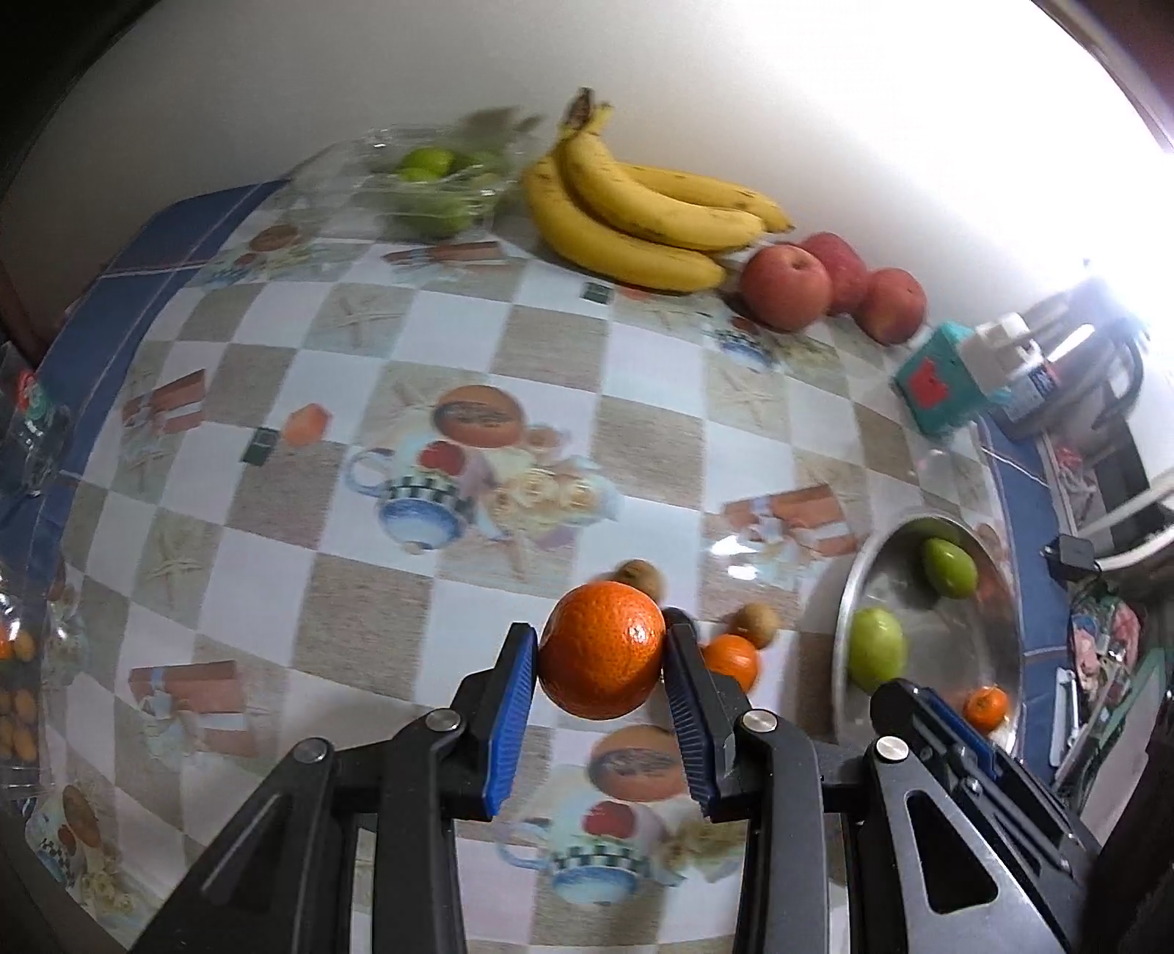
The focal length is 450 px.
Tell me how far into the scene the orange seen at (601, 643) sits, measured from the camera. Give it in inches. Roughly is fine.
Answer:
4 inches
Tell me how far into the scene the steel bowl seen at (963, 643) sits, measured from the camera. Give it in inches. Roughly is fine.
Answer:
10 inches
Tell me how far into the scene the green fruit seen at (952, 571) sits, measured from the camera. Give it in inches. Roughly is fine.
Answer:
9 inches
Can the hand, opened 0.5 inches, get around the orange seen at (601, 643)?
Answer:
no
